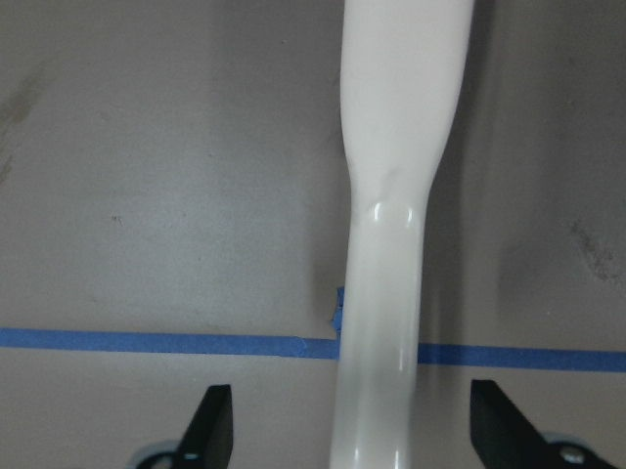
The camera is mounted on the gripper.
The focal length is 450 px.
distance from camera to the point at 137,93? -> approximately 8.5 inches
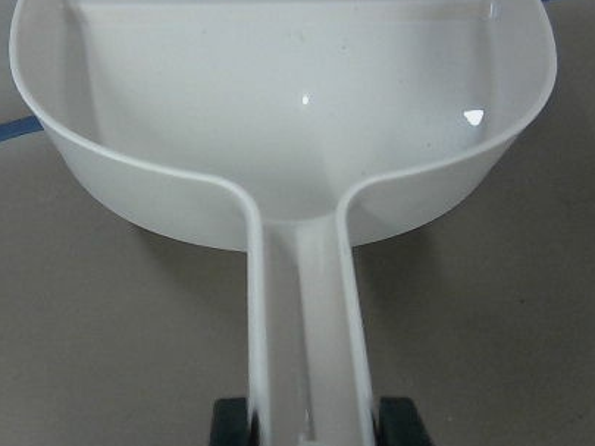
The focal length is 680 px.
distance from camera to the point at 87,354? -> approximately 12.0 inches
